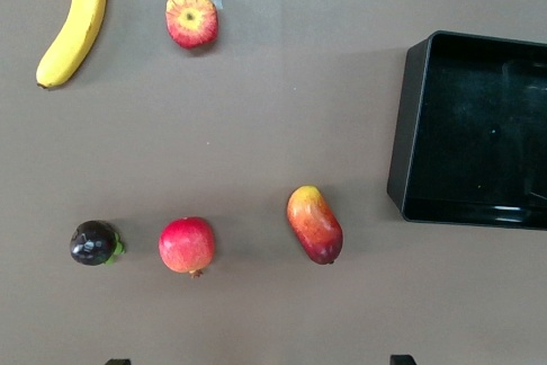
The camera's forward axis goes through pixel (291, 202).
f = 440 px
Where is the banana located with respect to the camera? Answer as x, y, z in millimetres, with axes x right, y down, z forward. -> -269, -207, 542
